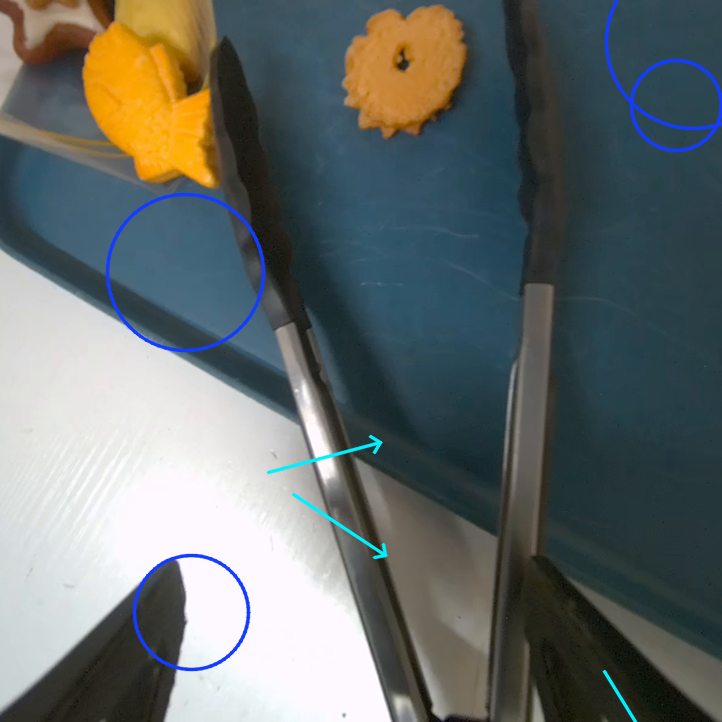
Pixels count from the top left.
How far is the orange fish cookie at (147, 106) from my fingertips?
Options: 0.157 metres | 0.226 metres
0.157 metres

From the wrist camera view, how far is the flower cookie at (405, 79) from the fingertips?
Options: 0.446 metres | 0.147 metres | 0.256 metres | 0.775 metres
0.147 metres

